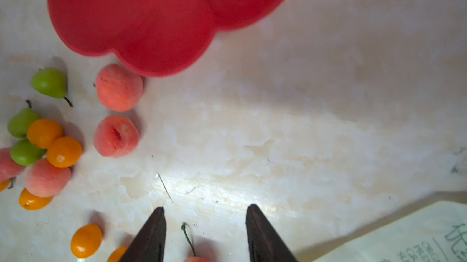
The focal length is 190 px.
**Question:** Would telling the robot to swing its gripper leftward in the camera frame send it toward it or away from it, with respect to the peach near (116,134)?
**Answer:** toward it

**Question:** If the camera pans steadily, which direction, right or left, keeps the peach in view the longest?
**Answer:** left

